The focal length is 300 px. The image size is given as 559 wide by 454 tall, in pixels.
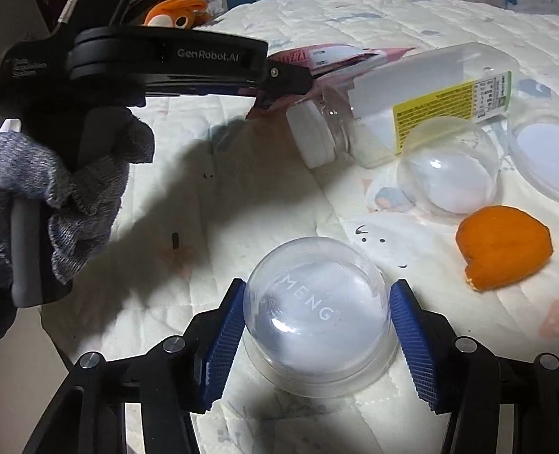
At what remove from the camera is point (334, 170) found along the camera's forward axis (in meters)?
0.180

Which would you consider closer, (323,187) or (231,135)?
(323,187)

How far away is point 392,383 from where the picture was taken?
105 mm

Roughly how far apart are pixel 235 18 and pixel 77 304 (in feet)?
1.897

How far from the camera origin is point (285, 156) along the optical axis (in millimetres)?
200

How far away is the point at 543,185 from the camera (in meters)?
0.127

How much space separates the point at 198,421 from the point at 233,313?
2.57 inches

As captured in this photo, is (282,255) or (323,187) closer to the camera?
(282,255)

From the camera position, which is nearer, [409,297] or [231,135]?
[409,297]

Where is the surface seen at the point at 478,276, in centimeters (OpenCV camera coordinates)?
(8.3, 2.3, 10.7)

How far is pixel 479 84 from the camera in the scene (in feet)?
0.454

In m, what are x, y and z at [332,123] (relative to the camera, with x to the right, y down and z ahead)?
(0.029, -0.058, 0.161)

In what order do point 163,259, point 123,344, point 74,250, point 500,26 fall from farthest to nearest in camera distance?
point 500,26 > point 163,259 > point 123,344 > point 74,250

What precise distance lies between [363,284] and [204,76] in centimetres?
10.4

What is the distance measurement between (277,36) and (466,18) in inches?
10.88

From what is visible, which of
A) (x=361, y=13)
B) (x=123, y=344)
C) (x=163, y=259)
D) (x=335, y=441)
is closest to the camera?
(x=335, y=441)

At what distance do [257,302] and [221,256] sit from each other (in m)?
0.053

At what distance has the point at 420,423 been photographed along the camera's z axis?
9.1 centimetres

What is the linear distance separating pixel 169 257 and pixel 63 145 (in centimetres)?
9.5

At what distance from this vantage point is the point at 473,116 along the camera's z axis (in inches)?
6.05

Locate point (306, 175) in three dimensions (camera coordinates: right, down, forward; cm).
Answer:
(1.6, -3.2, 18.4)

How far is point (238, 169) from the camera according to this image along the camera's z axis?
0.677ft

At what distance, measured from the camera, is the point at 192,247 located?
6.93 inches
